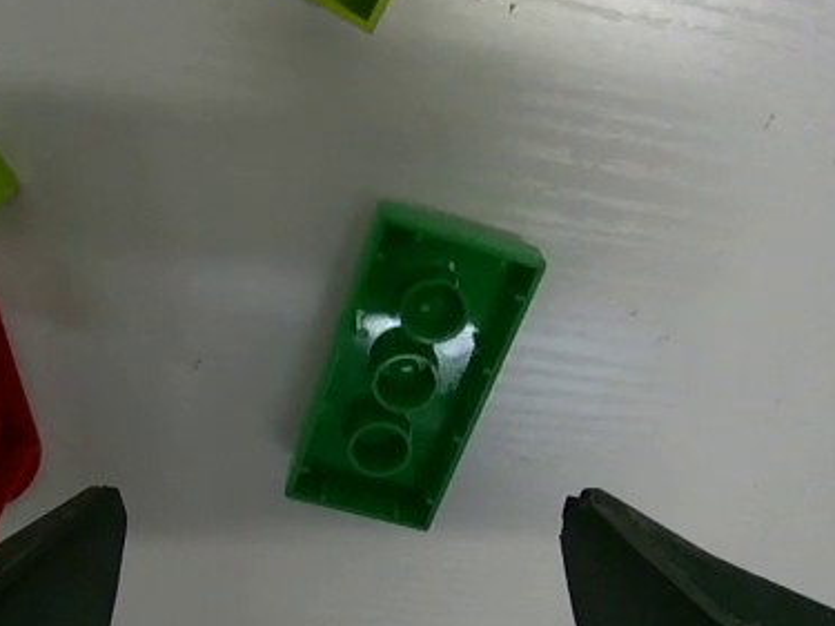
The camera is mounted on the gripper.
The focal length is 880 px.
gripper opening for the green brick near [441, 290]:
3.1 cm
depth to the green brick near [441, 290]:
16.2 cm
